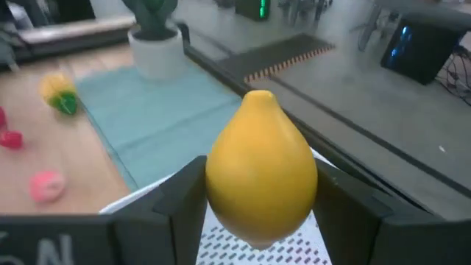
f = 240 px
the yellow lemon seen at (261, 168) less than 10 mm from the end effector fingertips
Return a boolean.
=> false
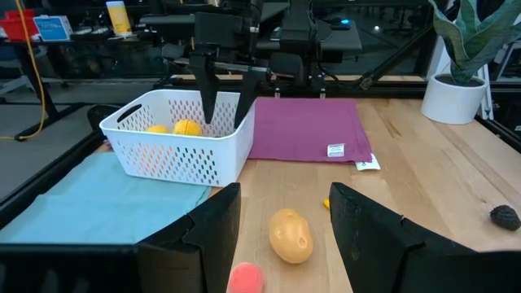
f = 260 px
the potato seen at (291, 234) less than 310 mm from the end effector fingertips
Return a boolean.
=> true
